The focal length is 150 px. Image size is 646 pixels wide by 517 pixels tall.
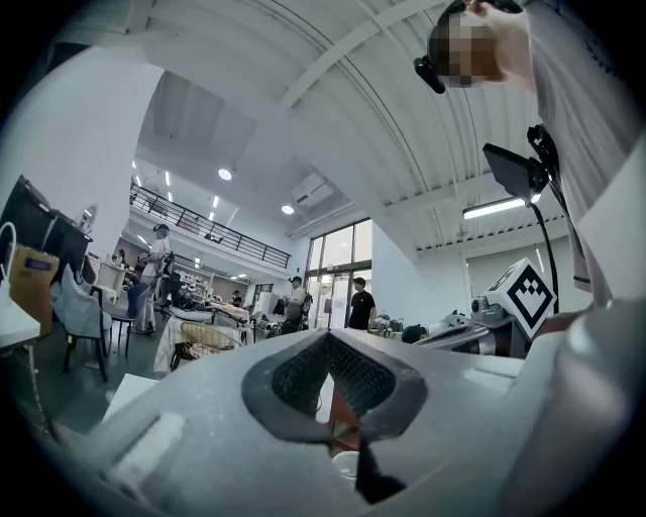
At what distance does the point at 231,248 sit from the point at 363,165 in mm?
5763

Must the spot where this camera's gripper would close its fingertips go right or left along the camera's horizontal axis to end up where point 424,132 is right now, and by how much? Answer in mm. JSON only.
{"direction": "right", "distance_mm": 945}

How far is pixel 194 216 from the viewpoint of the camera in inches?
194.51

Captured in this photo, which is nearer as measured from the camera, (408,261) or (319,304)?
(408,261)

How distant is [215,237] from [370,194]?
5898 mm

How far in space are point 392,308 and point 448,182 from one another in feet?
9.73

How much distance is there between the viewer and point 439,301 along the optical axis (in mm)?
2790

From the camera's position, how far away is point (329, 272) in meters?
5.69

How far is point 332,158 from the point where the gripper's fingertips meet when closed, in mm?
1637

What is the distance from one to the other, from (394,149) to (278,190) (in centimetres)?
558.0

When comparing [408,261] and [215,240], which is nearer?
[408,261]

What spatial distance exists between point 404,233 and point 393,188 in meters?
1.12

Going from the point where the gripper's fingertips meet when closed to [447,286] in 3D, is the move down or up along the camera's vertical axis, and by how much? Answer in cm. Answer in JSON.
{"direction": "down", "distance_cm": 64.6}

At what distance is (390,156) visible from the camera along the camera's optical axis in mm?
1417

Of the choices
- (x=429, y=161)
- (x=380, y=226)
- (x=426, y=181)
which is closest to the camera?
(x=429, y=161)

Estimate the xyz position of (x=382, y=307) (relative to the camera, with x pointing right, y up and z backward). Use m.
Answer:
(1.445, -1.352, -3.623)

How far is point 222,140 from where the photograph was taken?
3997 mm

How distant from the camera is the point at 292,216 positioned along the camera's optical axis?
7379 millimetres

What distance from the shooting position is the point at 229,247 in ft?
17.80

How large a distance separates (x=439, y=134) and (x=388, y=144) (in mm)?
536

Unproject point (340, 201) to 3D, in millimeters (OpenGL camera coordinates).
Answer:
(607, 2067, -5749)

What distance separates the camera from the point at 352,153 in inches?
57.49

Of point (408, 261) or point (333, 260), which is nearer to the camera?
point (408, 261)

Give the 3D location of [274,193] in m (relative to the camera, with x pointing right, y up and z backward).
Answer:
(-2.192, 2.624, -6.119)

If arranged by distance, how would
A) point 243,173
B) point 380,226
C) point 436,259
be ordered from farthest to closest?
point 243,173 → point 436,259 → point 380,226

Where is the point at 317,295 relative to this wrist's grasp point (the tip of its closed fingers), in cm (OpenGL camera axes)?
(-30.0, -151.9, -559.6)

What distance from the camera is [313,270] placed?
6279 mm
